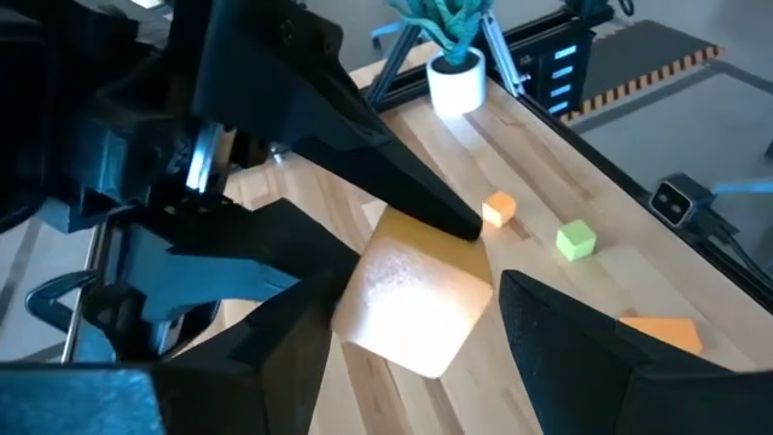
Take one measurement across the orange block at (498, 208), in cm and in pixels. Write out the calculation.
Actual span ≈ 3.7 cm
Endpoints: (488, 198), (509, 219)
Span in pixels = √((509 − 488)² + (219 − 198)²) = 30 px
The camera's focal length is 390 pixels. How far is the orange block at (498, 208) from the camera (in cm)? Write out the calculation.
Distance = focal length × actual span ÷ span in pixels = 390 × 3.7 ÷ 30 = 48.1 cm
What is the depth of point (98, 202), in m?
0.108
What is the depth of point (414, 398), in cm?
39.7
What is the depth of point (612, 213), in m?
0.486
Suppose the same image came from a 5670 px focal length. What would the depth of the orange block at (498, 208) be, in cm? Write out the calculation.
Distance = focal length × actual span ÷ span in pixels = 5670 × 3.7 ÷ 30 = 699.3 cm
